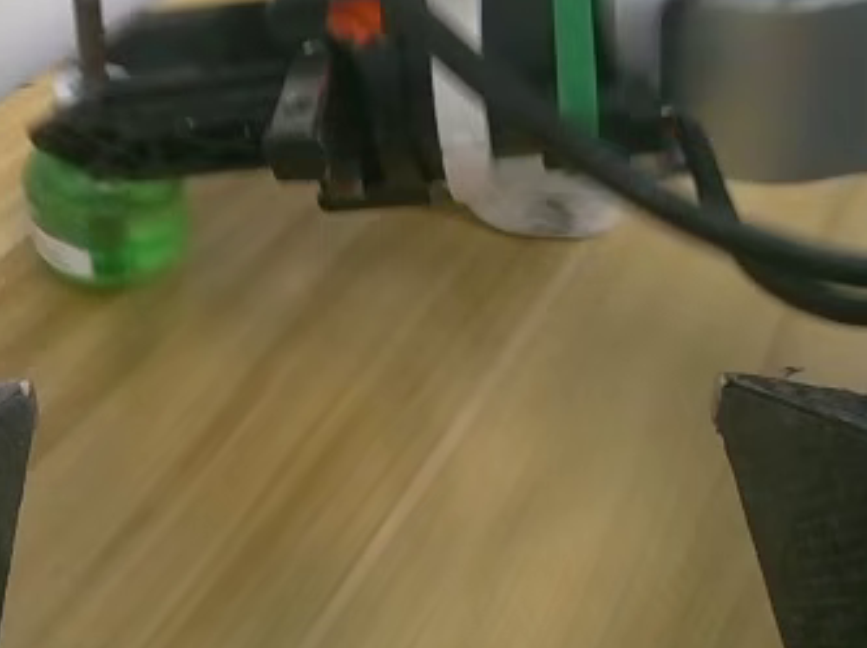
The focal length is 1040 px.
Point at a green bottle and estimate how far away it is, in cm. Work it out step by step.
Pixel: (108, 235)
Edges: (29, 211), (185, 244)
Apparent size = √((185 − 29)² + (244 − 211)²) = 159 px
True size ≈ 4.4 cm
Distance = focal length × true size / apparent size = 1040 × 4.4 / 159 = 28.8 cm
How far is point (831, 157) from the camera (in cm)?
22.1
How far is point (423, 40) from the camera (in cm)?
18.5
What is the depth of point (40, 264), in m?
0.297
